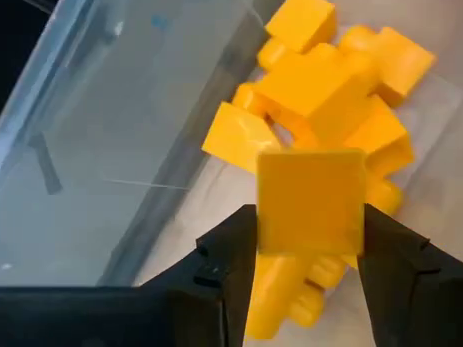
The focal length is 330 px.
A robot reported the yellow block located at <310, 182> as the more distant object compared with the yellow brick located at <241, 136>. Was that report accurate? no
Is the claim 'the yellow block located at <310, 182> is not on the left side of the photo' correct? yes
